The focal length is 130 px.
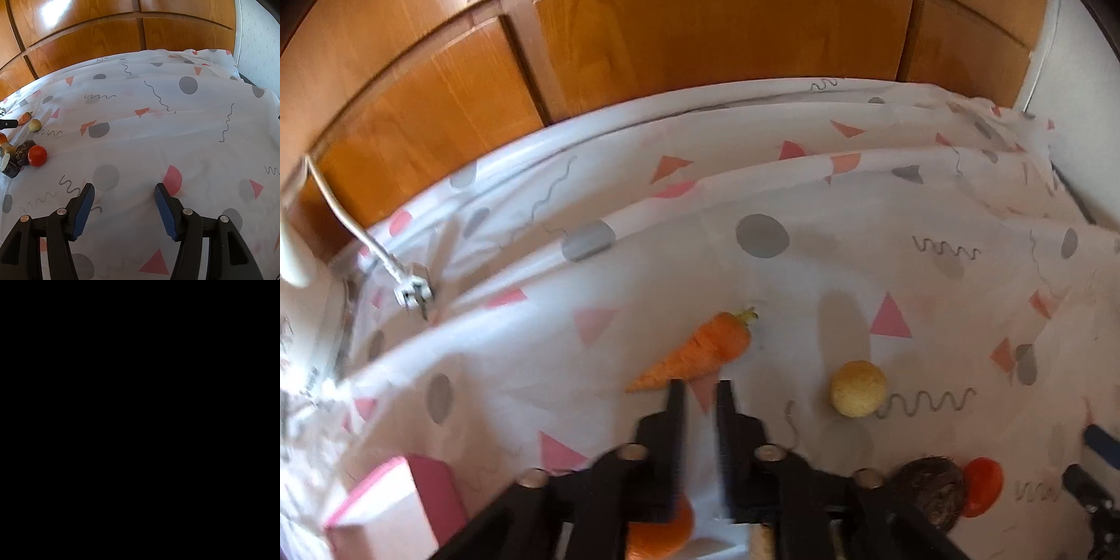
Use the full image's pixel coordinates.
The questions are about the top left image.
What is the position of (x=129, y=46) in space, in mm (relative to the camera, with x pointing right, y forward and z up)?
(-22, 339, 293)

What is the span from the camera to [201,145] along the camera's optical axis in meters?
0.151

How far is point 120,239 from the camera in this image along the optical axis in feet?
0.296

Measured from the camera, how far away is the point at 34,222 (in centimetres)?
5.1

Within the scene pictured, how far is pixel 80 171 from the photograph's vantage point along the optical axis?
0.456 ft

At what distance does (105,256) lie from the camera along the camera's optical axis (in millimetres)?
79

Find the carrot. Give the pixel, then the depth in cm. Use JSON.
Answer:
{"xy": [26, 117], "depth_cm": 21.6}

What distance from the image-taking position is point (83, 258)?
7.5 cm

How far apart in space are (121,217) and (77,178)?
0.067 metres

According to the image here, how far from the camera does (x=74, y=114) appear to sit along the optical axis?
8.20 inches

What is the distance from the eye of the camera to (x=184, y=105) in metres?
0.196

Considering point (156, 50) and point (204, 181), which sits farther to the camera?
point (156, 50)

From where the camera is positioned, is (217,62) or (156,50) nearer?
(217,62)

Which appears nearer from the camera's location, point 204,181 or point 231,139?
point 204,181

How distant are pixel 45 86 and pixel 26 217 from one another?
40.1 centimetres

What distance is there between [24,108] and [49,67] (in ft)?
0.580

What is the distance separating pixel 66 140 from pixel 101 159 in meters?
0.068

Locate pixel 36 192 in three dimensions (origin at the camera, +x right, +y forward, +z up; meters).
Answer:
(-0.129, 0.119, -0.064)
